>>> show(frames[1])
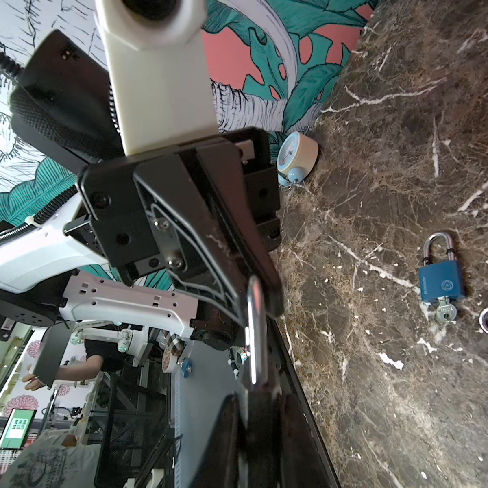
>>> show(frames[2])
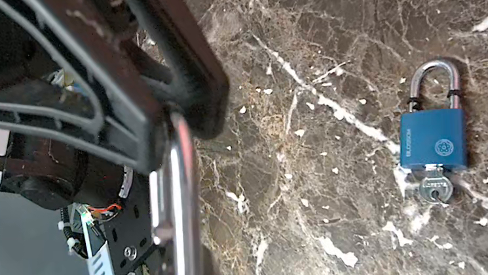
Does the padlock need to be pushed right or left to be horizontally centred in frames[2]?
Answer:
Left
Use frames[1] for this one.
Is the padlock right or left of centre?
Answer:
Right
